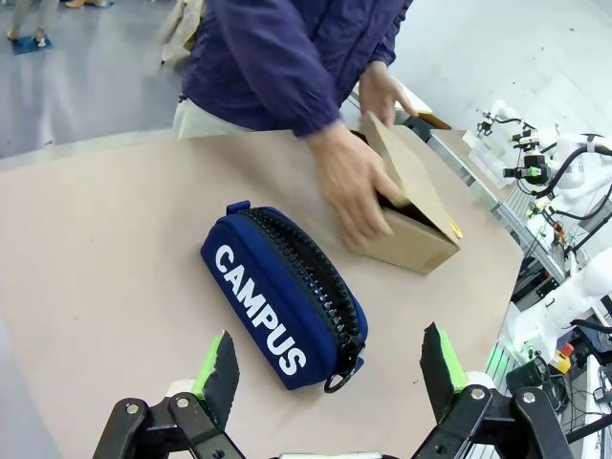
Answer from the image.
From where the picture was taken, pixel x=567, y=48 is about 2216 millimeters away.
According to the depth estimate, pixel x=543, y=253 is 1627 millimeters from the camera.
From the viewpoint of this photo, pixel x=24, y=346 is 232 millimeters away.
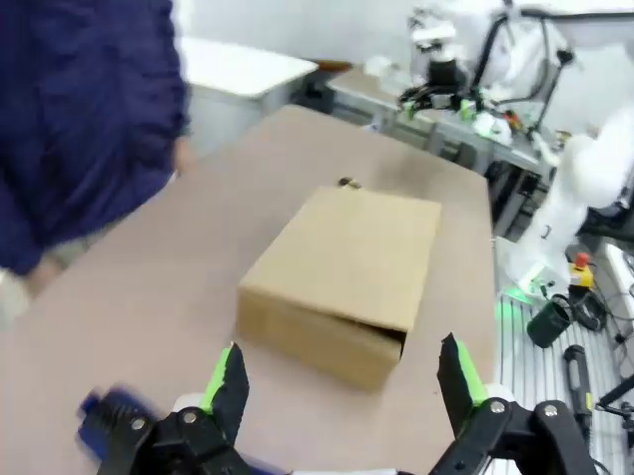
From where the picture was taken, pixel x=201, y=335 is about 405 millimeters away.
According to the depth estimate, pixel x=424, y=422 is 376 millimeters from the camera.
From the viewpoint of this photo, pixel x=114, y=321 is 386 millimeters away.
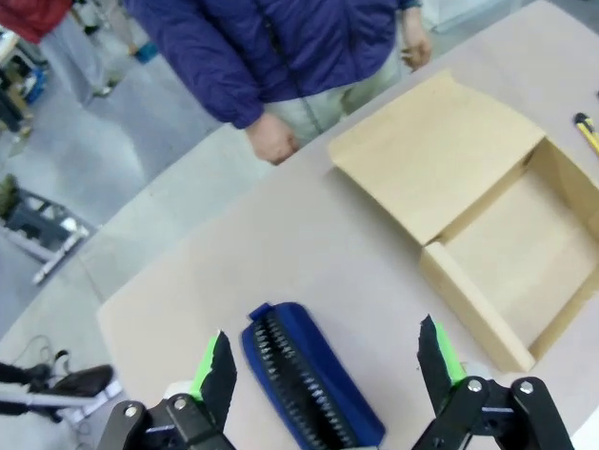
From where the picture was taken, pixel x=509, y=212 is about 432 millimeters away.
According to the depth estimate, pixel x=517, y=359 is 285 millimeters from the camera.
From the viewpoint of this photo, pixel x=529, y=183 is 440 millimeters away.
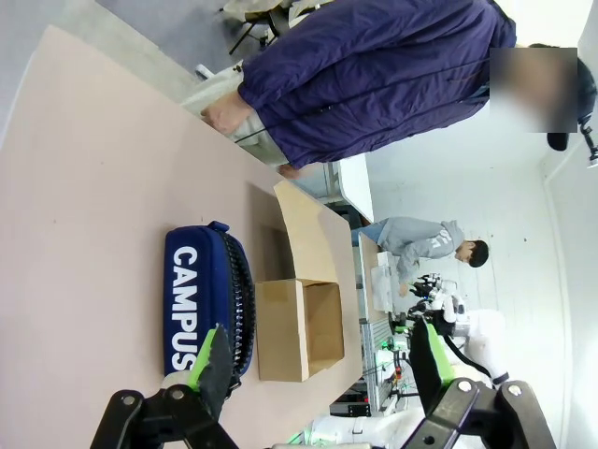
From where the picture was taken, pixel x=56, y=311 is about 267 millimeters away.
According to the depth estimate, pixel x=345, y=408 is 1984 millimeters from the camera.
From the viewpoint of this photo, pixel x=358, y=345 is 1174 millimeters away.
